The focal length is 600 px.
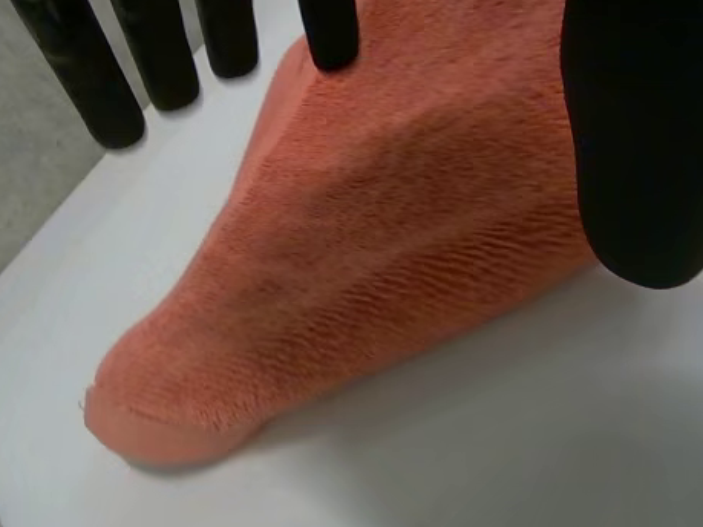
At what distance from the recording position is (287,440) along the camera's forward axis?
0.163 metres

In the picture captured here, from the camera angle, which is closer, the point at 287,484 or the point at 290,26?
the point at 287,484

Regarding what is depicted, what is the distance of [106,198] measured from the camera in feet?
1.455

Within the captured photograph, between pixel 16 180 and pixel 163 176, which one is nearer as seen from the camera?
pixel 163 176

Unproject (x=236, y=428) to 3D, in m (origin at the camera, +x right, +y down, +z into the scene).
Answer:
(-0.033, 0.047, 0.174)

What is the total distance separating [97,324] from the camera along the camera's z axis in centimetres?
29.2

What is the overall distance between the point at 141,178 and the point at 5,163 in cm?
18.8

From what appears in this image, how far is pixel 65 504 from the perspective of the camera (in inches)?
8.12

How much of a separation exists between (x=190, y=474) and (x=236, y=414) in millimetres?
23

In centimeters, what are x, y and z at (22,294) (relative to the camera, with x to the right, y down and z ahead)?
(-23.8, 2.3, 42.5)

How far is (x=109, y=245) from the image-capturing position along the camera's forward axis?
0.359 metres

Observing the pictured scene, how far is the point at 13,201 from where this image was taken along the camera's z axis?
522mm

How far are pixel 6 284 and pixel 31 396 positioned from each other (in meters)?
0.237

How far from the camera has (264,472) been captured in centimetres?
16.0

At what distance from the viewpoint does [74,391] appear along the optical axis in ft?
0.850

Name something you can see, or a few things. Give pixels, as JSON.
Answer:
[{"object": "towel", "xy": [343, 259]}]

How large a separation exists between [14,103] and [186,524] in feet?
1.572

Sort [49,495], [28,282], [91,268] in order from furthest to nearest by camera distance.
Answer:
1. [28,282]
2. [91,268]
3. [49,495]
